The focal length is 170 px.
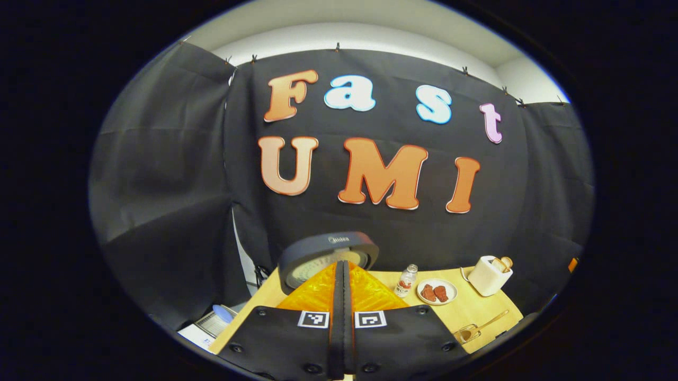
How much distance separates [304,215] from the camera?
713mm

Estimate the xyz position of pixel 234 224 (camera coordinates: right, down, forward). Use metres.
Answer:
(-0.616, 0.220, 0.835)

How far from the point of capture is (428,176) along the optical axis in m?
0.615

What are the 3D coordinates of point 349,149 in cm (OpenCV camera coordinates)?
(3.8, -18.5, 62.8)

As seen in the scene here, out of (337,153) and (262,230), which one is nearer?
(337,153)

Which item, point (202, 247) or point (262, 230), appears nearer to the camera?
point (202, 247)

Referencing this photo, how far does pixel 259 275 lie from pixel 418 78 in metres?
1.677

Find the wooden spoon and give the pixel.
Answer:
[484, 326]

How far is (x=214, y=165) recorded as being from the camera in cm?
65.3

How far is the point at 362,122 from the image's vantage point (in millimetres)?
610

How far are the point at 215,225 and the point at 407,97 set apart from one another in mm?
1114

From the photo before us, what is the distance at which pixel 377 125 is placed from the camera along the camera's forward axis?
604 mm

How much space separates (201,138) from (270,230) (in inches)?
24.92

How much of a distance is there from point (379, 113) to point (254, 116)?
0.561 m

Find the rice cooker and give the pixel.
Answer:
(328,256)

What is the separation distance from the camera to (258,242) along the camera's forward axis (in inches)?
34.49

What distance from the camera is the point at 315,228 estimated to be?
0.715 meters

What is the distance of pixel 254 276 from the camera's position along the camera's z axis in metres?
1.030
